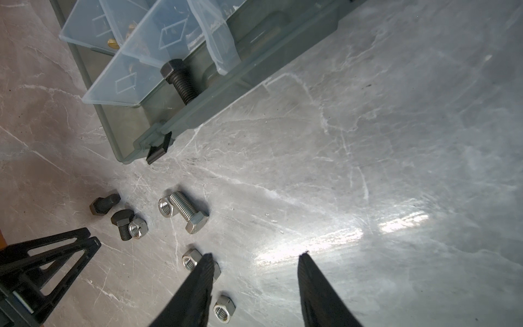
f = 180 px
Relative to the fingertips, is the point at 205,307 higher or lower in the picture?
lower
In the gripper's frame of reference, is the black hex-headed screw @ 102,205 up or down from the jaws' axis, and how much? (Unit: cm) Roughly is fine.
down: 9 cm
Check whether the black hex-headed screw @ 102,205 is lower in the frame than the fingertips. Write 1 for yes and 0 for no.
0
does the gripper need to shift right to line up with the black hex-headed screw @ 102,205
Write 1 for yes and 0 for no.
0
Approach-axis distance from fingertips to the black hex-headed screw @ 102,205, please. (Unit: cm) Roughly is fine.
15 cm
